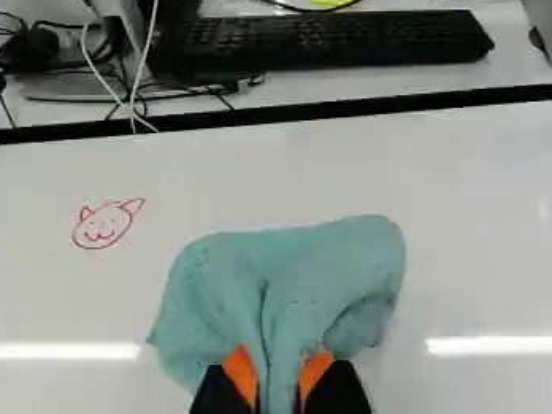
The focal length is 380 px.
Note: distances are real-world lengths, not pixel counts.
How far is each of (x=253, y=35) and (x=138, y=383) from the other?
0.47 m

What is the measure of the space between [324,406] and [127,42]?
529 mm

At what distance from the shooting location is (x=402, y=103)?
511 millimetres

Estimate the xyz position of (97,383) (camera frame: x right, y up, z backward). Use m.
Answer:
(-0.144, -0.140, -0.281)

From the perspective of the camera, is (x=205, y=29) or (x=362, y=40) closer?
(x=362, y=40)

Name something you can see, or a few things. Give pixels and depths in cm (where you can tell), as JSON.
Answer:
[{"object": "small red doodle", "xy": [107, 222], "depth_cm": 40.3}, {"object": "green towel", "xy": [283, 281]}, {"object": "black keyboard", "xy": [324, 40], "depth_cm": 54.9}]

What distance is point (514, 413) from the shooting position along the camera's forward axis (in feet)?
0.80

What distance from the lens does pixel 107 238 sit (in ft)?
1.27

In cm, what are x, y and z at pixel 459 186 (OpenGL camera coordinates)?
(18.7, 1.9, -40.0)

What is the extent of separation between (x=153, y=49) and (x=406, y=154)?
0.36 metres

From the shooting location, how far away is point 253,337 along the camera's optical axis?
5.78 inches

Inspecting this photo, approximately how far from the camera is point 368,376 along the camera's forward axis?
0.27 m

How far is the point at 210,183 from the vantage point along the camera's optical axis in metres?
0.43

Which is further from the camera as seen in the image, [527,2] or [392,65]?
[527,2]

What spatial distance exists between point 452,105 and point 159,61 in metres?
0.38

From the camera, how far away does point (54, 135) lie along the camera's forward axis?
1.724 ft

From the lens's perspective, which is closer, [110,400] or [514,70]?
[110,400]

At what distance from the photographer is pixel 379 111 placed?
20.16 inches
